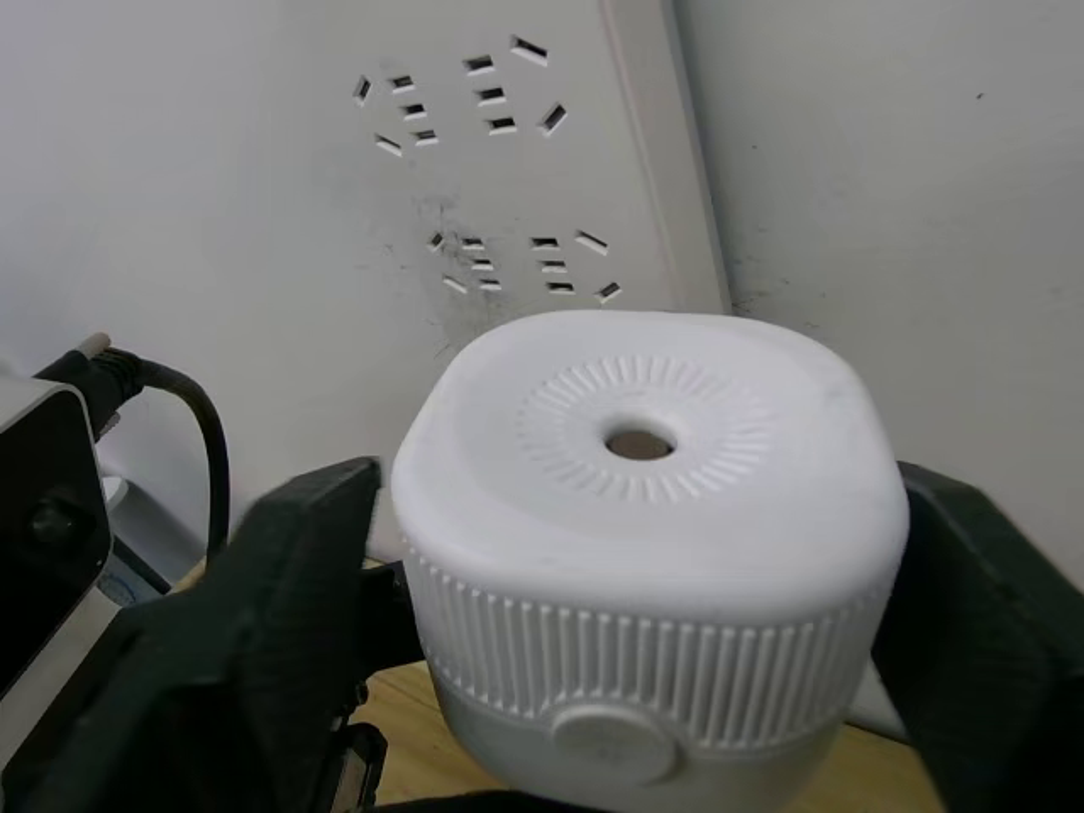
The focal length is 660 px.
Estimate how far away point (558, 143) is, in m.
0.150
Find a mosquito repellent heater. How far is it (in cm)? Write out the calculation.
Location: (652, 503)
Edge pixels: (407, 562), (896, 562)
Apparent size = 896 - 407 = 489 px
Actual size ~ 5.2 cm
Depth = focal length * actual size / apparent size = 660 * 5.2 / 489 = 7.0 cm
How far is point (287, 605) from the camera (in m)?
0.069
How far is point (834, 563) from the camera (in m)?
0.064
